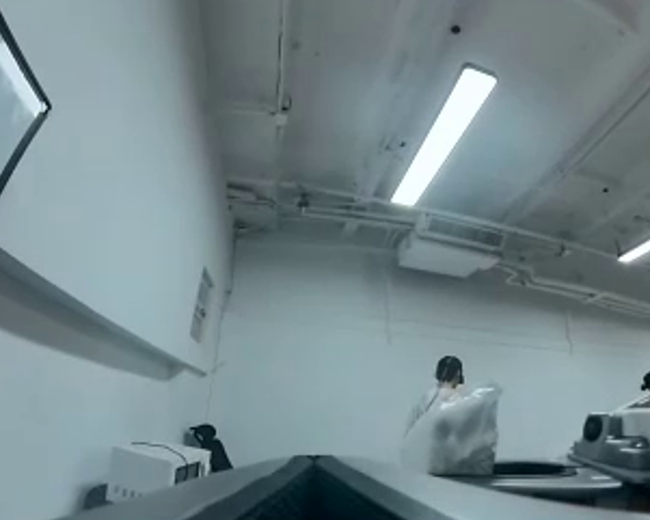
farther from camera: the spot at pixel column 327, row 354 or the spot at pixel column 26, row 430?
I think the spot at pixel column 327, row 354.

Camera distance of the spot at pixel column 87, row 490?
Somewhere near 40.7 inches.

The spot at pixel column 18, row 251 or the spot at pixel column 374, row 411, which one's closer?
The spot at pixel column 18, row 251 is closer.

